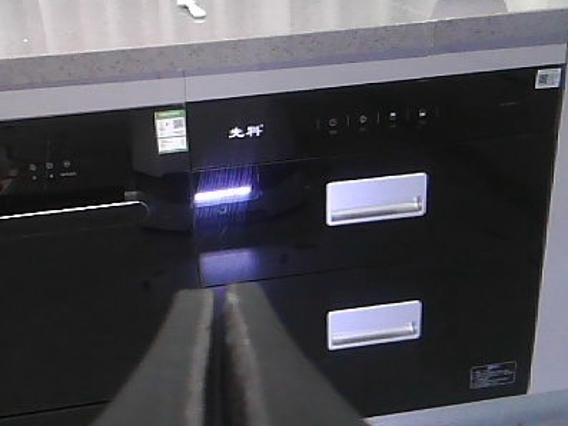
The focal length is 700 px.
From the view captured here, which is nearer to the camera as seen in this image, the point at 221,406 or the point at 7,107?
the point at 221,406

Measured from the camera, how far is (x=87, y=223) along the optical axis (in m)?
1.03

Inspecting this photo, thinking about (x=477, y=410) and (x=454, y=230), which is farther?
(x=477, y=410)

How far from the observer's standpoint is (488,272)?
50.00 inches

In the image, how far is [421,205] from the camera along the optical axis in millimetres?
1182

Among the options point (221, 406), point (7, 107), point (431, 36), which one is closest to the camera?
point (221, 406)

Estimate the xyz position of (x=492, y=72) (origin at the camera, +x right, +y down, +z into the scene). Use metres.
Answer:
(0.315, -0.215, 1.108)

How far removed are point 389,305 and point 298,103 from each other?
40.6 cm

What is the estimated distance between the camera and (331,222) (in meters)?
1.16

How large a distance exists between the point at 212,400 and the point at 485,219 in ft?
3.82

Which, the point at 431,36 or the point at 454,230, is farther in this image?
the point at 454,230

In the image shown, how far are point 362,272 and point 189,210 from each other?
0.32 metres

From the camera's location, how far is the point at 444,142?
3.746 ft

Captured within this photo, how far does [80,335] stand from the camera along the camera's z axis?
1.13 m

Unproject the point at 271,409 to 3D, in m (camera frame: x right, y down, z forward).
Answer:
(-0.002, 0.022, 0.083)

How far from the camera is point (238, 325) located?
4.10 inches

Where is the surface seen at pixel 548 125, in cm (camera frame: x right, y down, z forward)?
(41.5, -14.1, 117.0)

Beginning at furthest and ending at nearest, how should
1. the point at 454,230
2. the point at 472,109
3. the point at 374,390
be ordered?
the point at 374,390 → the point at 454,230 → the point at 472,109

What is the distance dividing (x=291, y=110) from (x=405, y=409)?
0.63m

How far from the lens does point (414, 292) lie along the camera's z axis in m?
1.25

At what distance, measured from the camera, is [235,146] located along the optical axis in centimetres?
106.3

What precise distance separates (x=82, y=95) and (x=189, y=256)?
31.0cm

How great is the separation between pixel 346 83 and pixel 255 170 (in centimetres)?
19.0
